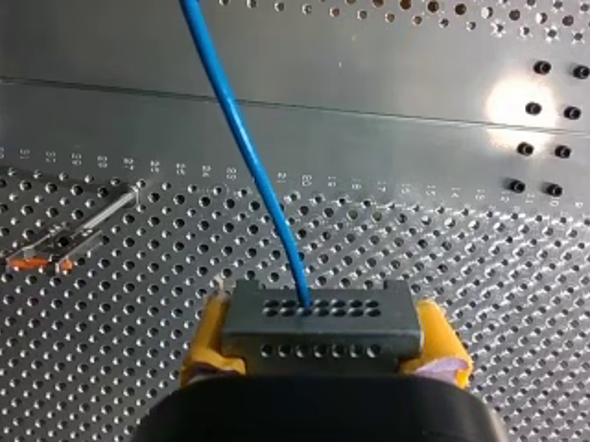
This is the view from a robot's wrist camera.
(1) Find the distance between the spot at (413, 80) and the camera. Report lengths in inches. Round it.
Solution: 16 inches
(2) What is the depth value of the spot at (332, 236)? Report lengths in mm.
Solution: 455 millimetres
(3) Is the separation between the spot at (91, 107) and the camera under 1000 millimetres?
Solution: yes
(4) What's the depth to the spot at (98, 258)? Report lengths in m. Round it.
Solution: 0.46 metres
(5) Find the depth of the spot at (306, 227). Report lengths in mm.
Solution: 453 millimetres
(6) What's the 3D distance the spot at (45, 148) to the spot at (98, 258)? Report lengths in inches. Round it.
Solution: 4 inches
